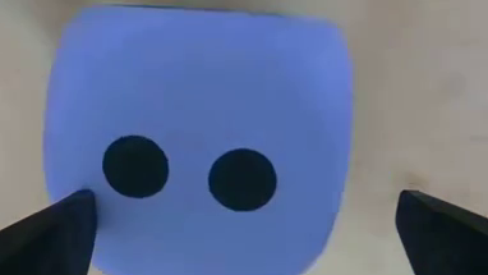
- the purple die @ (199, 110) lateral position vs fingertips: left by 0.012m
